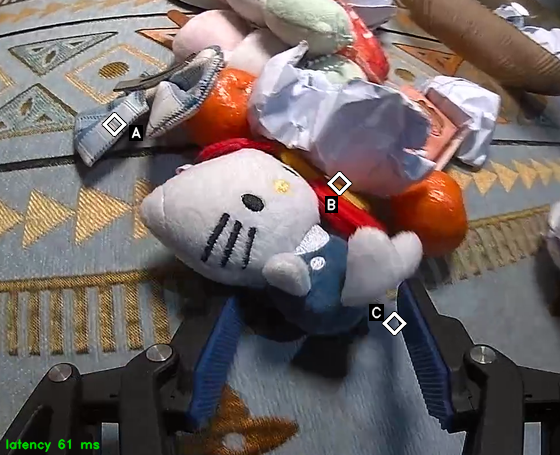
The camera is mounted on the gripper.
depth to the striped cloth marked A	5in
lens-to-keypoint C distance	5in
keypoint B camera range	5in
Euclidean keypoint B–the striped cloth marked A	4in
